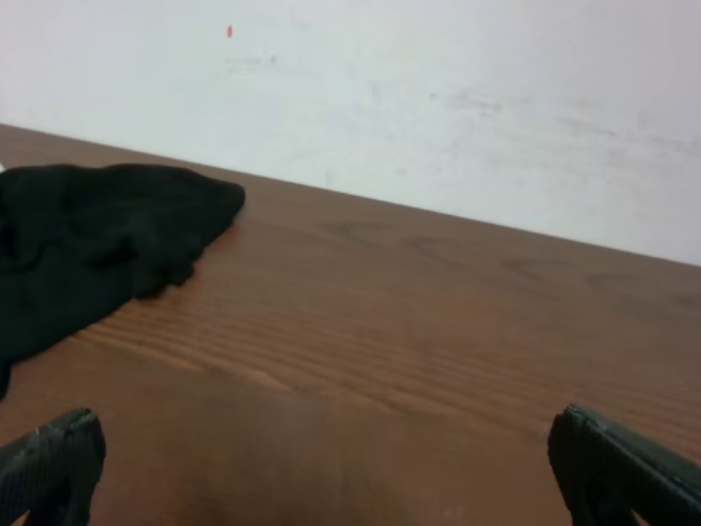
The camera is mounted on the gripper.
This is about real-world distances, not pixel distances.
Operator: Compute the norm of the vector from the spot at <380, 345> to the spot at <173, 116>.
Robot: 16.5 inches.
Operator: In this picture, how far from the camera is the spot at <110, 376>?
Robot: 11.8 inches.
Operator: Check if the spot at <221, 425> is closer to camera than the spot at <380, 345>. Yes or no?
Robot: Yes.
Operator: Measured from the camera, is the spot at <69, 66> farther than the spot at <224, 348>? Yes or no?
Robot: Yes.
